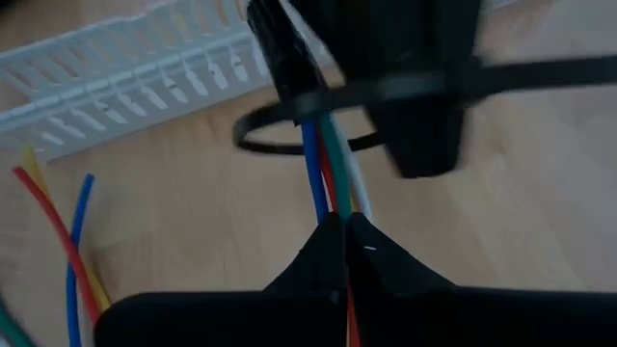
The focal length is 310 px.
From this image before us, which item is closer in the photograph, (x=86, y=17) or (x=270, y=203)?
(x=270, y=203)

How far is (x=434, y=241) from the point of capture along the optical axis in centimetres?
18.3

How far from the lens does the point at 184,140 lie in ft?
0.717

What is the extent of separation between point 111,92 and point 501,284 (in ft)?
0.807

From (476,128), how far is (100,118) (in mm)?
243

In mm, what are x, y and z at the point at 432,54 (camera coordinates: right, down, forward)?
(28, -28, 72)

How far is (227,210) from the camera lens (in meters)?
0.202

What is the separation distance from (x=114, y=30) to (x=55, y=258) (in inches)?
5.86

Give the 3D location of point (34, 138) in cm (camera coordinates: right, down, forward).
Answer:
(-17.3, -2.3, 19.4)

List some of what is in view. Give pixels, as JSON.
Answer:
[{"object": "black zip tie", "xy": [288, 121]}, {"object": "cables", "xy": [329, 178]}]

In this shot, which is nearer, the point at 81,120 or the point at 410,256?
the point at 410,256

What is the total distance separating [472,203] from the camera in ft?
0.619

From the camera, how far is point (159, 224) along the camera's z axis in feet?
0.657

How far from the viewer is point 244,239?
19.4cm

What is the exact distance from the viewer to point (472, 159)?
0.653ft

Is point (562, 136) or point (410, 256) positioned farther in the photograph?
point (562, 136)

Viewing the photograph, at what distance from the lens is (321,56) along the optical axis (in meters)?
0.216

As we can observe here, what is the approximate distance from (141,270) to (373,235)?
0.547 feet
